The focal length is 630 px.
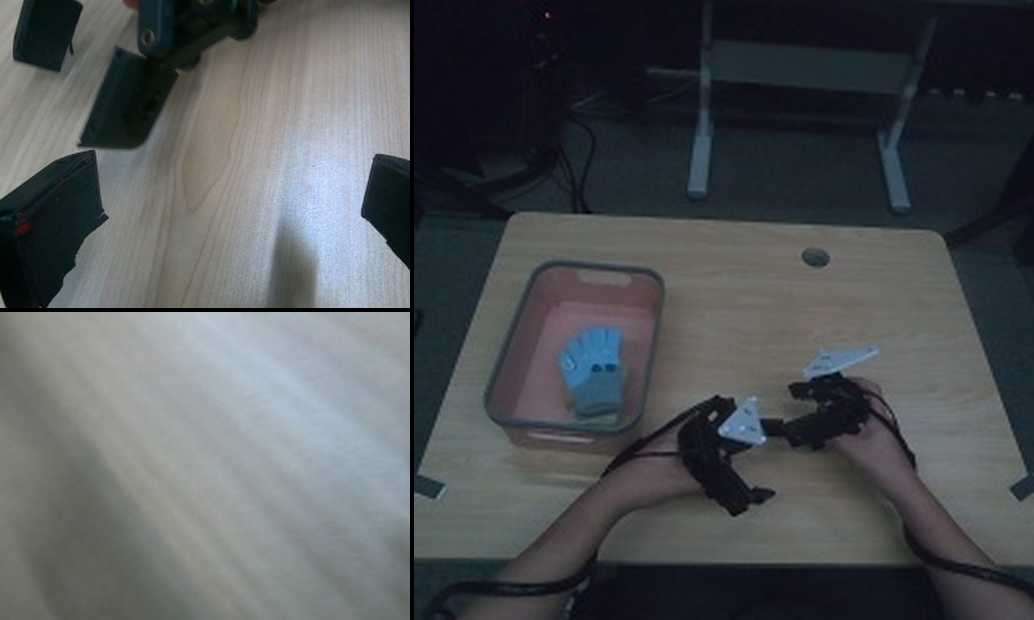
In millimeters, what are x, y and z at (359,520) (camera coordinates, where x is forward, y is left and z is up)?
(121, -28, -9)

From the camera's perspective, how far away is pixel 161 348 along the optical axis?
139 mm

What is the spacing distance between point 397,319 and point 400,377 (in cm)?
1.5

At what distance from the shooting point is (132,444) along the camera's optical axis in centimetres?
13.1

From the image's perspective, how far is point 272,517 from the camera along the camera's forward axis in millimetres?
122

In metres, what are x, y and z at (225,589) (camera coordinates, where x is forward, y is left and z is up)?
(0.118, -0.003, -0.022)

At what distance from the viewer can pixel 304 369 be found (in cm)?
13.4

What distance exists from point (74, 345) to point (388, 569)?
81 mm

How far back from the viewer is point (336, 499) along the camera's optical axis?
12.3 centimetres

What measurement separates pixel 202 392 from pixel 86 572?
4.4 cm

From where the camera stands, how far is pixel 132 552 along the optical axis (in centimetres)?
12.2

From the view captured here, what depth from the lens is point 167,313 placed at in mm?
143

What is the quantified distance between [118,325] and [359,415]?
5.7cm

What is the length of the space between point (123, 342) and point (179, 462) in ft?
0.11

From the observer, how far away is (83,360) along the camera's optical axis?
140 mm

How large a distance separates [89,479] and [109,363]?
0.03 meters

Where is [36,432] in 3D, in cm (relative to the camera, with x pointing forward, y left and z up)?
(13.4, 3.6, 0.7)

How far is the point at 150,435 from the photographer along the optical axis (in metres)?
0.13
